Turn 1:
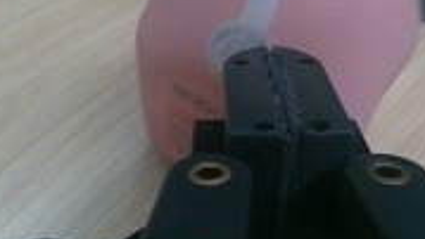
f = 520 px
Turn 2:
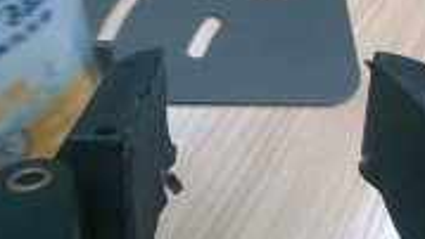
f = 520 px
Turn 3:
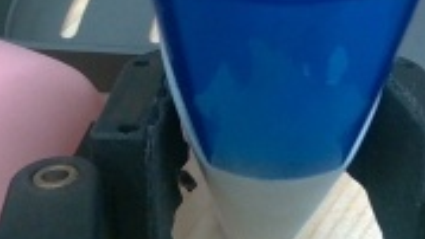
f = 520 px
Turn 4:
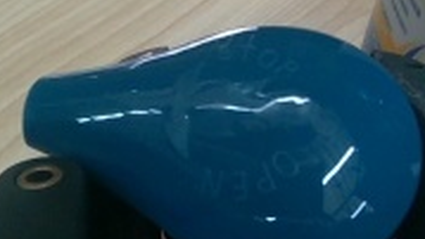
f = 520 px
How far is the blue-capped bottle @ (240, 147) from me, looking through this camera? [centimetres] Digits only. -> 7.4
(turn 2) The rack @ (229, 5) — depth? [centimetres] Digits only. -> 23.4
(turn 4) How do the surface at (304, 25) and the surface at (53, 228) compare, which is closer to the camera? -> surface at (53, 228)
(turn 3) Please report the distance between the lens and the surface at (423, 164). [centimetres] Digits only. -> 7.8
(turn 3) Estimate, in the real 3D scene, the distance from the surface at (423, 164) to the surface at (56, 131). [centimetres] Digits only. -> 8.9
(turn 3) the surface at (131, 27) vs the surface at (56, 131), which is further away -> surface at (131, 27)
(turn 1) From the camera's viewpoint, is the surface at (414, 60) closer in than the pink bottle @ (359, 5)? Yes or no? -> no
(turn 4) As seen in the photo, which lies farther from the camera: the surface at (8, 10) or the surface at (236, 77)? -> surface at (8, 10)
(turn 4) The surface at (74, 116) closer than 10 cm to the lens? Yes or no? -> yes
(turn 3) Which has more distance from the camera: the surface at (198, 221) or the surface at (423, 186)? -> surface at (198, 221)
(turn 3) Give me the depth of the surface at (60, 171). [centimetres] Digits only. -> 7.4
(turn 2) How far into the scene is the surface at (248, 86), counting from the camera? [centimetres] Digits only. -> 21.4
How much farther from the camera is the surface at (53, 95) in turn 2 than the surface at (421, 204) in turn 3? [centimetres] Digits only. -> 4.9
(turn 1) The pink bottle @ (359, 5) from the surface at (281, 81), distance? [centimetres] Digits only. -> 4.1
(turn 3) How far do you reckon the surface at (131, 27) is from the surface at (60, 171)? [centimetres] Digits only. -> 15.9
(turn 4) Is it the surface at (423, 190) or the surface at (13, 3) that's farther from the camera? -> surface at (13, 3)
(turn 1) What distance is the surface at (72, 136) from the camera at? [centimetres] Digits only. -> 20.0
